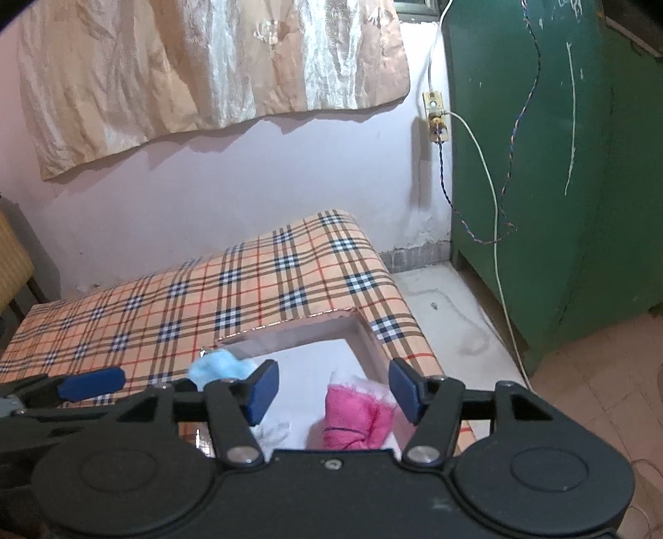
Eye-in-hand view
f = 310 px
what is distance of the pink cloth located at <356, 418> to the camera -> Looks like 233 mm.
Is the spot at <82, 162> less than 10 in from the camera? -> nope
